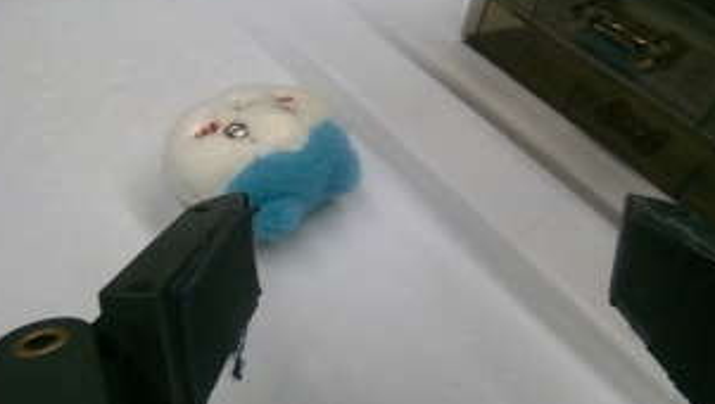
**How far does the point at (625, 300) lie from the point of view of this shot?**
around 92 mm

**need distance the point at (440, 115) to the point at (414, 215)**
around 74 mm

**What's the depth to the point at (416, 236)?**
around 195 mm

**How far apart are the point at (625, 300) and the point at (352, 36) in real space, point to point?**
around 236 mm

